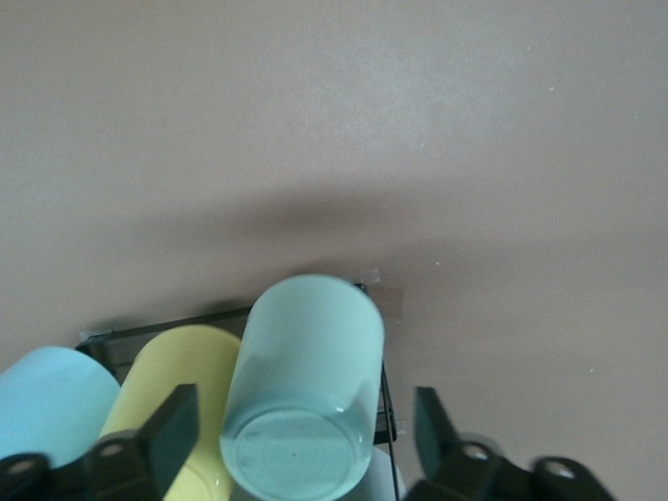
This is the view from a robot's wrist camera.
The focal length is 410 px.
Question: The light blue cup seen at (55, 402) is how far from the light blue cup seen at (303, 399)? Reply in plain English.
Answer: About 13.5 centimetres apart.

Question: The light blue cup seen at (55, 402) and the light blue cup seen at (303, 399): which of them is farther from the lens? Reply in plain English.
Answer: My answer is the light blue cup seen at (55, 402).

